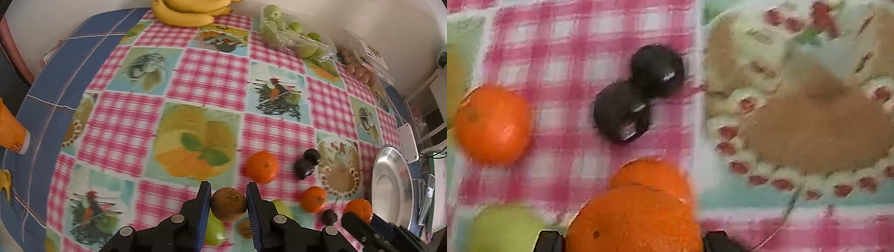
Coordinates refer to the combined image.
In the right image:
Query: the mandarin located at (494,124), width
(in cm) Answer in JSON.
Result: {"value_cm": 3.9}
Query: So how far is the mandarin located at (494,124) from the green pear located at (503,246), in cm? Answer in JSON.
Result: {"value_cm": 5.7}
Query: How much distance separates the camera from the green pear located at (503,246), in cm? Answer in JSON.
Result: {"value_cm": 17.9}
